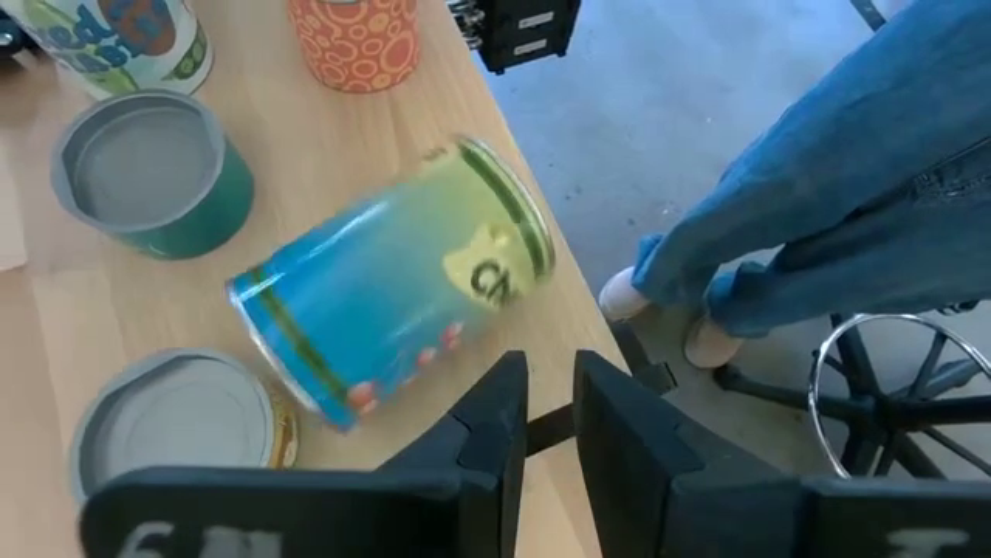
How deep is the blue-and-yellow can relative to the fingertips, in the gripper's pointing direction? Roughly is fine. Answer: 5 centimetres forward.
Determine the left-right offset of the blue-and-yellow can from the fingertips. Roughly is fine. Answer: That's 5 centimetres to the left.
